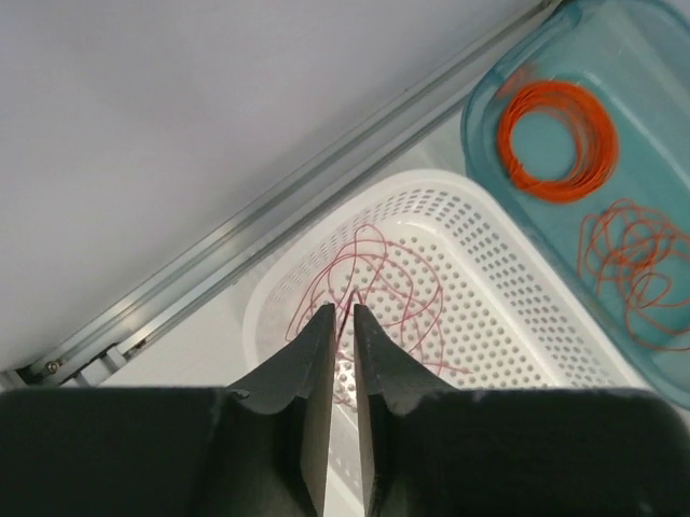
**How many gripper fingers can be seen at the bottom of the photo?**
Two gripper fingers can be seen.

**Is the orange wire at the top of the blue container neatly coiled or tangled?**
Neatly coiled

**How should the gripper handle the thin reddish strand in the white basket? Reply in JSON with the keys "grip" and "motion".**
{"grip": "pinch the strand gently between the fingertips", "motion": "lift slowly so it does not snag on the basket holes"}

**Determine whether the point at (251, 111) or the point at (591, 364) is closer to the camera.**
point at (251, 111)

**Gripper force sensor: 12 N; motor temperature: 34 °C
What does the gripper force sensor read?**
12 N

**How much more depth does the white basket at pixel (508, 275) have than the point at (220, 108) (m)?**
0.131

